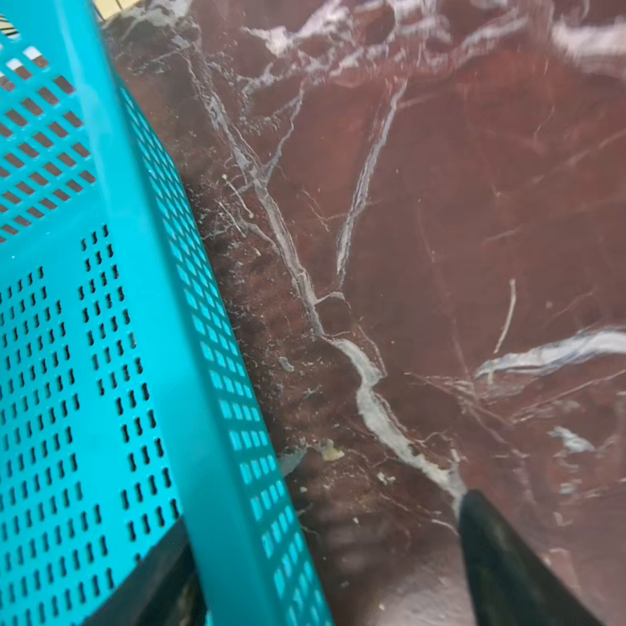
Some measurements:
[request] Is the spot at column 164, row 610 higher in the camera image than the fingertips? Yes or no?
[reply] No
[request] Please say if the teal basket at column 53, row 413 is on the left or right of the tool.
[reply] Left
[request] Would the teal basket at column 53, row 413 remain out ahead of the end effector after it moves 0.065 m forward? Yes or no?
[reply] Yes
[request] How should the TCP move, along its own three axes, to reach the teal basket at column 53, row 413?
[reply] Left: 0.172 m / down: 0.059 m / forward: 0.097 m
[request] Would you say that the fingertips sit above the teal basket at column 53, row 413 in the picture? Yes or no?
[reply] No
